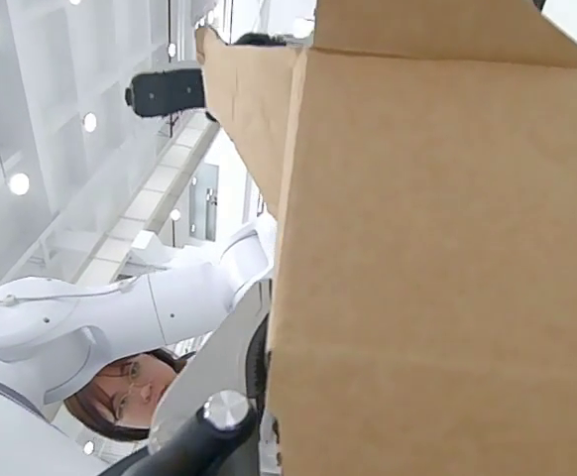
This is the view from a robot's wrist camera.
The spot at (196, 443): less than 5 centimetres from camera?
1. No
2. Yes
1
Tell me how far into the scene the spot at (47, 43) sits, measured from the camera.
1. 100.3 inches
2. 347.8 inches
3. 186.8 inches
3
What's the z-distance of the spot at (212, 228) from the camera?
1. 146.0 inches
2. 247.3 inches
2
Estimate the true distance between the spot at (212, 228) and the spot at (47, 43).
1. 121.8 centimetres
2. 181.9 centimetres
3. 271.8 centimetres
3
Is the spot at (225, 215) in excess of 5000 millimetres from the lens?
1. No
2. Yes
2
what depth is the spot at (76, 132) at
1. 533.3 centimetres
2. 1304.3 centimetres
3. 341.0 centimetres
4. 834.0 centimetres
1
